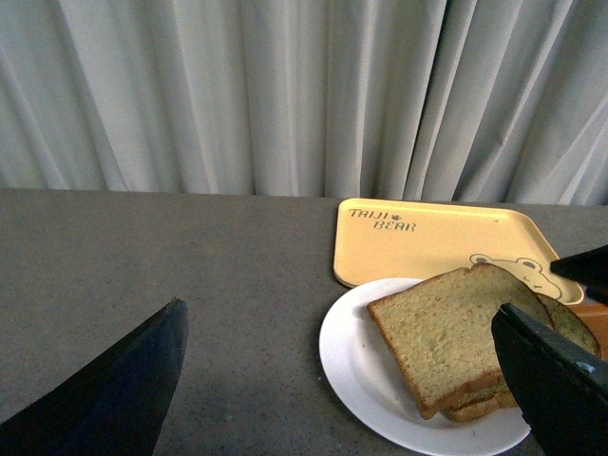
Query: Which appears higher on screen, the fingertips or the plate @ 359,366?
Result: In the photo, the fingertips appear higher than the plate @ 359,366.
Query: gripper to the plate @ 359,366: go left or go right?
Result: Going by the photo, right.
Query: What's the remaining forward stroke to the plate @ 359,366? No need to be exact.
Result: Something like 18 cm.
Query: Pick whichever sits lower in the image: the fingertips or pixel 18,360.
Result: Pixel 18,360 is lower in the image.
